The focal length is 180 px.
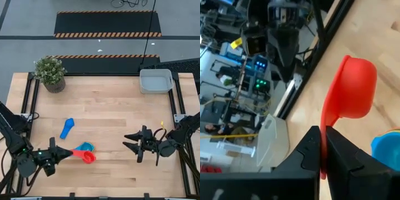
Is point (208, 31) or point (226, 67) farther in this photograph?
point (226, 67)

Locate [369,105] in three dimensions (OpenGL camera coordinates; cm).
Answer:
(4.7, -0.4, -12.1)

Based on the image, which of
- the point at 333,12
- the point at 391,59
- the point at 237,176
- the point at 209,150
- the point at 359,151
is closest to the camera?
the point at 237,176

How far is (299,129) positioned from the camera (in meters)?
0.64

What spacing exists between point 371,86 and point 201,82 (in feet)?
18.09

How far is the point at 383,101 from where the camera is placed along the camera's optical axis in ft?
1.11

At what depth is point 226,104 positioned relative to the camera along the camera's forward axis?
173.59 inches

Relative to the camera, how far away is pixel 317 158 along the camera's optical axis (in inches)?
2.53

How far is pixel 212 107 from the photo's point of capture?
4.33 meters

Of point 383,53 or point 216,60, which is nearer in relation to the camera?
point 383,53

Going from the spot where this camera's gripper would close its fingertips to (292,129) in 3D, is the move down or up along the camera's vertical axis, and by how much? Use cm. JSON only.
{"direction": "down", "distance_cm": 9.5}

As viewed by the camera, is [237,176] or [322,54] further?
[322,54]

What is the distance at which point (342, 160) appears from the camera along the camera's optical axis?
6.5cm

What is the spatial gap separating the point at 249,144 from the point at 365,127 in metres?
4.85

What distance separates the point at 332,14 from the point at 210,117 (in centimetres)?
428.8

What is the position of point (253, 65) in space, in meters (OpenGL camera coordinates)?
(-1.317, 0.972, -5.200)

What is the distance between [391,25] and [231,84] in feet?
16.66

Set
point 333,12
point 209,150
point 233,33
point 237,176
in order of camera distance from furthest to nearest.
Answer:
1. point 209,150
2. point 333,12
3. point 233,33
4. point 237,176

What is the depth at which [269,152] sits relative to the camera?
2.128ft

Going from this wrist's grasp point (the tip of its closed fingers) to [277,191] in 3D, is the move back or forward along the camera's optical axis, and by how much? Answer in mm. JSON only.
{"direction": "back", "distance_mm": 72}

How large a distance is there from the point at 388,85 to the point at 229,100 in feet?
14.83

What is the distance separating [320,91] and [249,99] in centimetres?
443.0

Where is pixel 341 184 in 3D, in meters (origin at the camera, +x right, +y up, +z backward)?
(0.017, -0.034, -0.071)

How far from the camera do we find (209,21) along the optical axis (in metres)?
0.54

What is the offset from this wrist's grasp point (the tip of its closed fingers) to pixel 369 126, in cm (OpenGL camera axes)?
(12.4, -3.2, -24.3)

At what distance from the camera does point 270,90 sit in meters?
5.01

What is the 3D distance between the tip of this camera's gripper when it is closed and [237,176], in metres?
0.08
